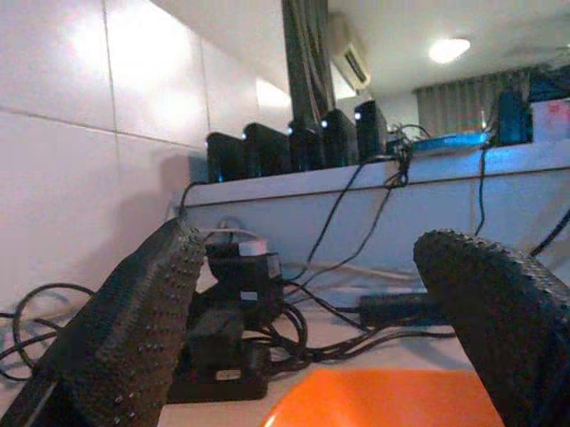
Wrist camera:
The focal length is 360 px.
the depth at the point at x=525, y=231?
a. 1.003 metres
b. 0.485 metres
b.
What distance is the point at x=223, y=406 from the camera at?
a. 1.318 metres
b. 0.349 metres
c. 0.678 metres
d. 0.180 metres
b.
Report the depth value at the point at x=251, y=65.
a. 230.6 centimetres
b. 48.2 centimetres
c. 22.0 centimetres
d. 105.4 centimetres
d.
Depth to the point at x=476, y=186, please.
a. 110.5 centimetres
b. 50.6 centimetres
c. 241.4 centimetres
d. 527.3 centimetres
b.
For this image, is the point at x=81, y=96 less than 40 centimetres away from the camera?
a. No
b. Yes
a.
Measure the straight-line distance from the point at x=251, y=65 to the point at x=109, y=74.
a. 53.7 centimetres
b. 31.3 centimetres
a.
